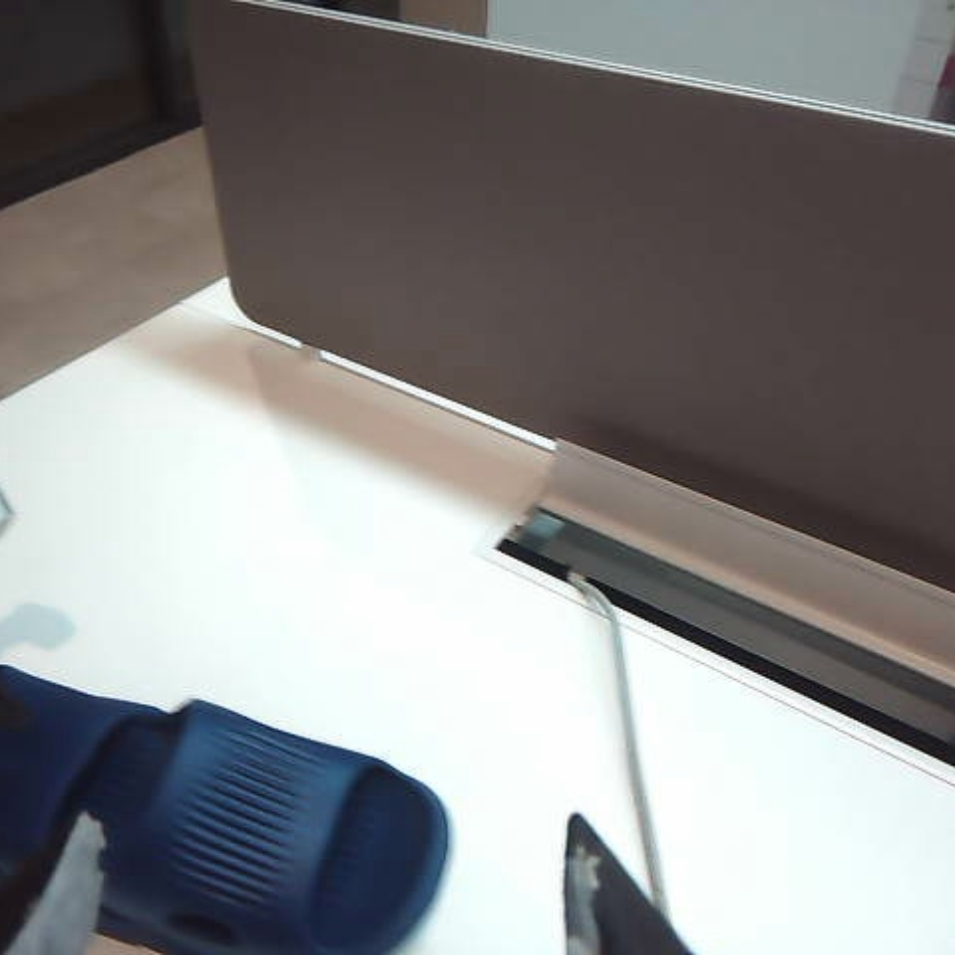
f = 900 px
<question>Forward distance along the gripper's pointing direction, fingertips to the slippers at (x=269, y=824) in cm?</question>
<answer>Approximately 22.9 centimeters.</answer>
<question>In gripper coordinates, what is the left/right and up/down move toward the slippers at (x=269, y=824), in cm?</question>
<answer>Shift 6.9 centimeters left and 30.1 centimeters down.</answer>
